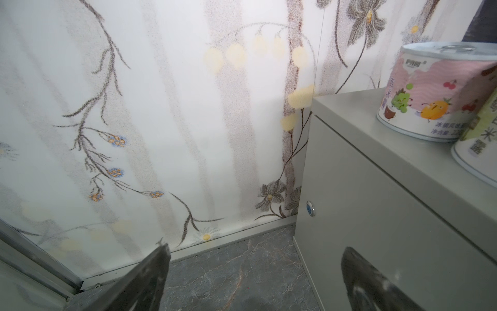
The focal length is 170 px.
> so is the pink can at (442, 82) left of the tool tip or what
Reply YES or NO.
NO
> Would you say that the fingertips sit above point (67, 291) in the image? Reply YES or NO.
YES
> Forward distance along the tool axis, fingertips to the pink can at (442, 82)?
Approximately 3.0 inches
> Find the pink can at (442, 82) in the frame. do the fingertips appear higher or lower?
Lower
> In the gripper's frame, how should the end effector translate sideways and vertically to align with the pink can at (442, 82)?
Right: 5.7 inches / up: 2.9 inches
